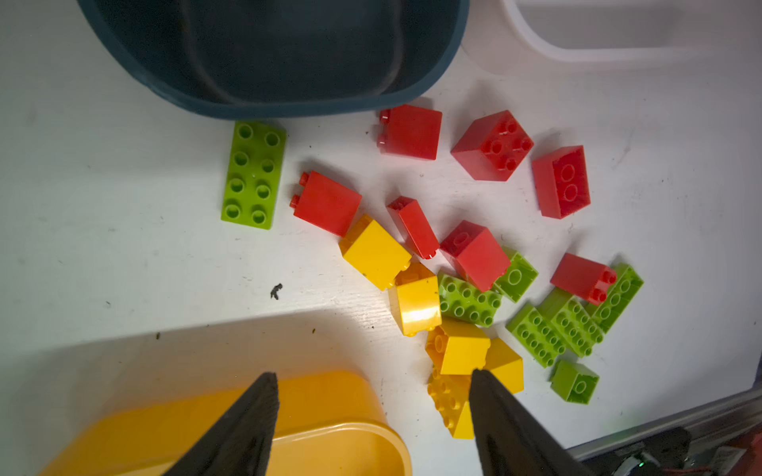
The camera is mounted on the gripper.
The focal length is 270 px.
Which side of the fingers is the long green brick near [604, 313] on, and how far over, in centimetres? right by 23.5
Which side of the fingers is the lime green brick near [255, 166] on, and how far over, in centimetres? left by 8.0
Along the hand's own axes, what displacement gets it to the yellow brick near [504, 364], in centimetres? right by 11.0, down by 10.9, forward by 9.5
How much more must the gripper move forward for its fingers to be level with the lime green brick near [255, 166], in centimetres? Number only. 11.3
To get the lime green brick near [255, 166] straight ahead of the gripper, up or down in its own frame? up
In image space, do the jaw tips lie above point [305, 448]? yes
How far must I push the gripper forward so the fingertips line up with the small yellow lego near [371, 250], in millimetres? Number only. 97
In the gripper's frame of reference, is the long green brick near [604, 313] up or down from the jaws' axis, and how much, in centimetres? down by 10.3
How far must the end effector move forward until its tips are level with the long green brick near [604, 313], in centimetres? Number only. 14.8
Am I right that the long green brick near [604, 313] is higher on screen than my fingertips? yes
